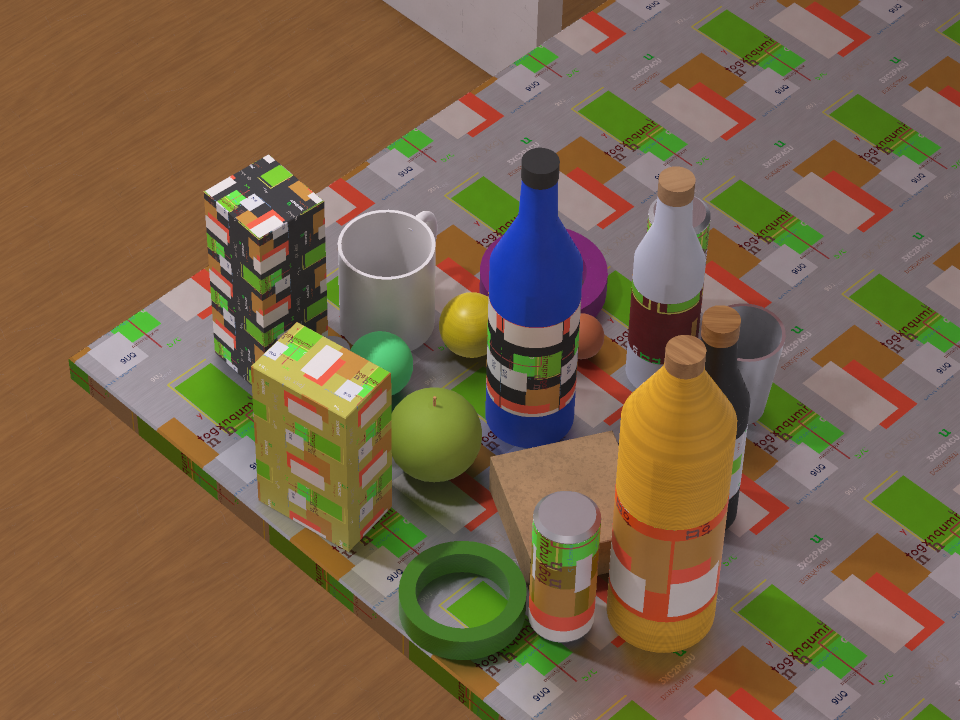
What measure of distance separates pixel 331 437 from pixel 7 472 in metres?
1.414

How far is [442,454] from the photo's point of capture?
2535 mm

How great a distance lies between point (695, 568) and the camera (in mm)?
2395

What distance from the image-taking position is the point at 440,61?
428.8cm

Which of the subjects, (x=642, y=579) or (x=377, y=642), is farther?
(x=377, y=642)

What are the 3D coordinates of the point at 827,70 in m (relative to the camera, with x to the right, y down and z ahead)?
(0.331, -0.276, 2.937)

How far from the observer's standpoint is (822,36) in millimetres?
2970

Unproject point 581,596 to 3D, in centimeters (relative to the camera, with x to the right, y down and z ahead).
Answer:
(8.0, 18.6, 242.9)

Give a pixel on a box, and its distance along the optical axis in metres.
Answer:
(323, 435), 2.443 metres

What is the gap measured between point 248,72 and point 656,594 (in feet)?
6.546

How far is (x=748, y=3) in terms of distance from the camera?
3.000 metres

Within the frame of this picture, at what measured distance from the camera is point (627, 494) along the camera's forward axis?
2.352 m

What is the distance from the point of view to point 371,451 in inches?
97.57

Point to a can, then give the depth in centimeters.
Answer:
(564, 566), 239.5 centimeters

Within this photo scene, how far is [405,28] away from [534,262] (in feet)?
6.291

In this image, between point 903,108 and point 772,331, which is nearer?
point 772,331

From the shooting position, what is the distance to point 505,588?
2.498m

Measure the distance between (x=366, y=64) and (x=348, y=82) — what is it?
0.044m
